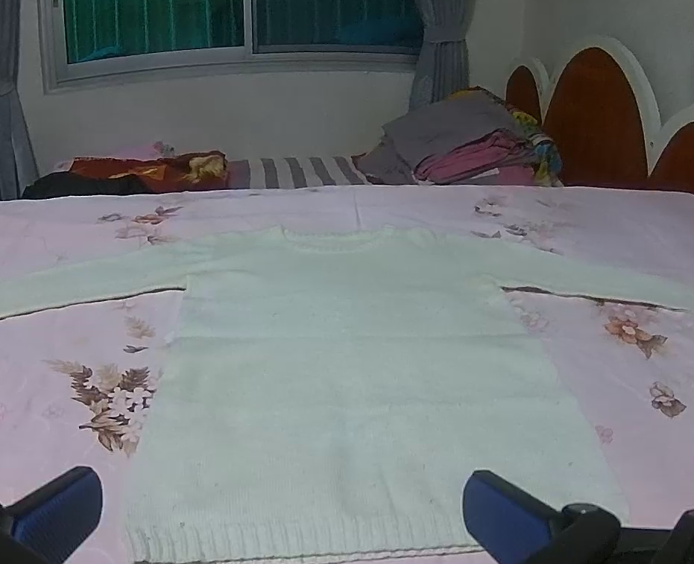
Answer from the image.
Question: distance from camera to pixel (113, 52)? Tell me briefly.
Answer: The photo places pixel (113, 52) at a depth of 6.7 feet.

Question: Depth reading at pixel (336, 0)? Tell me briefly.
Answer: The z-distance from the camera to pixel (336, 0) is 7.1 feet.

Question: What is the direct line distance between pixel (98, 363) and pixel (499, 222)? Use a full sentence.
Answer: Measured point to point, pixel (98, 363) and pixel (499, 222) are 2.1 feet apart.

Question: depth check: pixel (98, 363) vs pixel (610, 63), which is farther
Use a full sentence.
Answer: From the camera's viewpoint, the farther of pixel (98, 363) and pixel (610, 63) is pixel (610, 63).

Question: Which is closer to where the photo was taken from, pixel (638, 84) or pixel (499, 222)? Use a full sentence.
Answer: Between pixel (638, 84) and pixel (499, 222), the one closer to the camera is pixel (499, 222).

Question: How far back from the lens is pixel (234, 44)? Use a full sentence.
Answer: From where the picture was taken, pixel (234, 44) is about 7.1 feet away.

